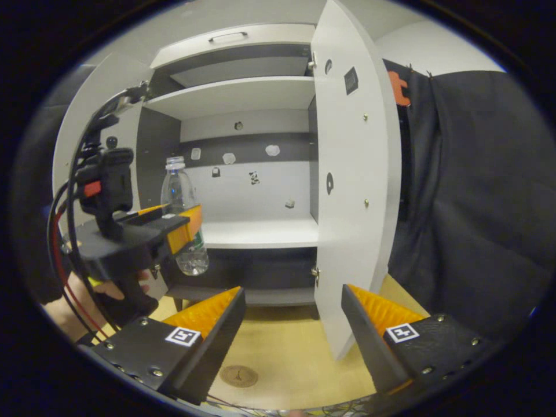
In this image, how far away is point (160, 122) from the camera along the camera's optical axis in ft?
1.515

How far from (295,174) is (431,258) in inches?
37.22

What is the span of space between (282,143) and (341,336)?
67.5 centimetres

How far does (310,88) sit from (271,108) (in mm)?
224

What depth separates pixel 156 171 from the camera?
0.483 meters

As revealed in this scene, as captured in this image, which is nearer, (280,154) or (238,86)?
(238,86)

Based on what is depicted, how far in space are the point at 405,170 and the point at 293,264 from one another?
2.319 ft

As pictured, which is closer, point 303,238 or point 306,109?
point 303,238

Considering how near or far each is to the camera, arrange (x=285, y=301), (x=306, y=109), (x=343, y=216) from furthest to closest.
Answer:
(x=306, y=109)
(x=285, y=301)
(x=343, y=216)

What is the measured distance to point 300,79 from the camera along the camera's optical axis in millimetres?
365

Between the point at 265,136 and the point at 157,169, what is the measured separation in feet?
1.317

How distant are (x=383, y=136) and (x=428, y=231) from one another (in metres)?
1.010

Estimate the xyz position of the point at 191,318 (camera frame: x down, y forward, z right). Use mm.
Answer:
(77, 87, -56)

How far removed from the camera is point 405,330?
0.054m

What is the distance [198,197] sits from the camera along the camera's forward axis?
2.220ft

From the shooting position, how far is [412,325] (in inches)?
2.22

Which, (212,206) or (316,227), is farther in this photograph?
(212,206)

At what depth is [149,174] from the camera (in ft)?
1.467

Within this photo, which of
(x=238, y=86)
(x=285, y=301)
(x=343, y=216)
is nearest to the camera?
(x=343, y=216)

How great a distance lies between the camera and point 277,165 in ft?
2.178

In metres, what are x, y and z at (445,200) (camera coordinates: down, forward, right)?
(-0.055, 0.667, 0.866)

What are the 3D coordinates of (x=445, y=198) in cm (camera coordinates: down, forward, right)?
(-6.9, 67.0, 86.5)

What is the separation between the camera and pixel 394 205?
0.146 m
